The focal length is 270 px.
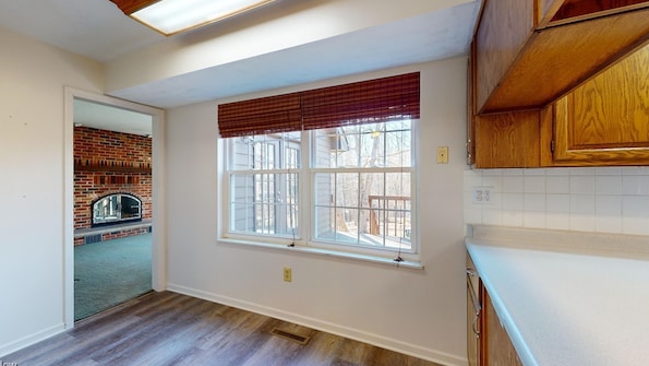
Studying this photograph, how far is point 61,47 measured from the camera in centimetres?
209

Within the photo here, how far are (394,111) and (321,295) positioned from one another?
1533 mm

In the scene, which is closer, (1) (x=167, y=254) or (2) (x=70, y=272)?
(2) (x=70, y=272)

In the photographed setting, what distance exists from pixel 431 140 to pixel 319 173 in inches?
36.4

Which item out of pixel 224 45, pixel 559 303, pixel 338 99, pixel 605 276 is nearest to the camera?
pixel 559 303

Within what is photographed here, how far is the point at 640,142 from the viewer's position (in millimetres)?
1159

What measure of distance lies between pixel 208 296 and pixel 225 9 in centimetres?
251

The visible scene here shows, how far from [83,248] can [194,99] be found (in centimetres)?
402

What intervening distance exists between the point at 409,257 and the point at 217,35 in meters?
2.05

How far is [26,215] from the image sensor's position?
6.34ft

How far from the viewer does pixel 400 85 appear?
192 centimetres

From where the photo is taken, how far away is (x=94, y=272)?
3.40 meters

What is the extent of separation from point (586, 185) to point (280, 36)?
1.90 meters

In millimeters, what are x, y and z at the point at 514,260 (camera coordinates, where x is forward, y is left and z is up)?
(1280, -870, -355)

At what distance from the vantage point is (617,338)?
2.17 ft

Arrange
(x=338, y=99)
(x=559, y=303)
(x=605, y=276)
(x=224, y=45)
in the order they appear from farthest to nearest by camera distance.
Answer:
1. (x=338, y=99)
2. (x=224, y=45)
3. (x=605, y=276)
4. (x=559, y=303)

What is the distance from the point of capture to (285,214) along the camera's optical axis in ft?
8.23

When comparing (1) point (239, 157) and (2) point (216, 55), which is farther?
(1) point (239, 157)

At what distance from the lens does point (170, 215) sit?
9.54 feet

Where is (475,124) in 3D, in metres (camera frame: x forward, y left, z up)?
(1.50, -0.82, 0.32)

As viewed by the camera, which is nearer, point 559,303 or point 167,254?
point 559,303

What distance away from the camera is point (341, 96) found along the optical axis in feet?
6.86

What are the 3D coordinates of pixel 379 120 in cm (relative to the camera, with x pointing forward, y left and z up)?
(199, -40, 46)
